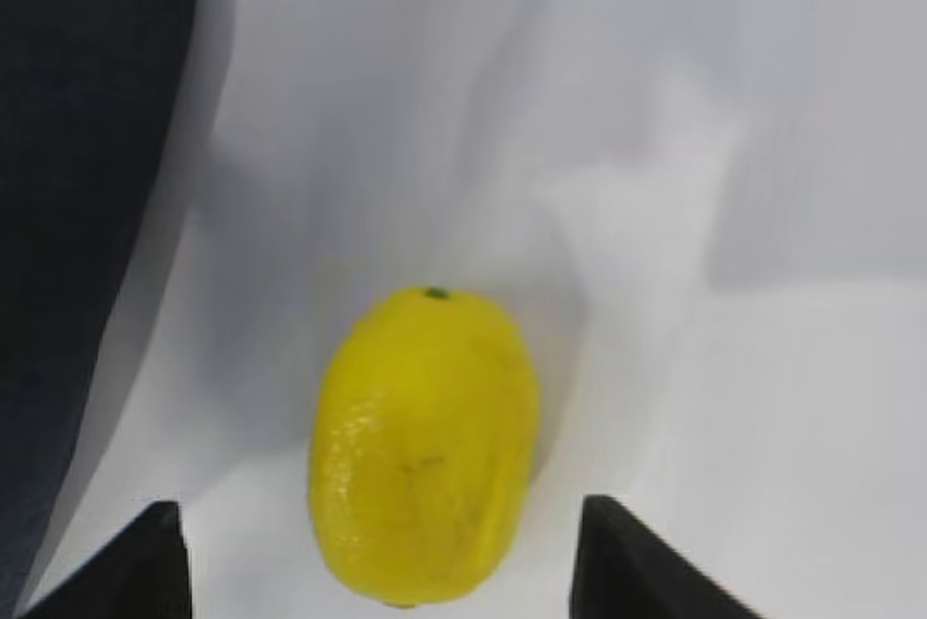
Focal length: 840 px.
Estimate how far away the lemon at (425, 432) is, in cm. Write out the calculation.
Real span ≈ 7.0 cm
Edges: (395, 606), (451, 292)
Apparent span = √((451 − 395)² + (606 − 292)²) = 319 px
Distance from the camera = focal length × real span ÷ apparent span = 840 × 7.0 ÷ 319 = 18.4 cm
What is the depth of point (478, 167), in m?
0.205
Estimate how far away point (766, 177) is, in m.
0.178
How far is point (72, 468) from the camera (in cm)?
27.1
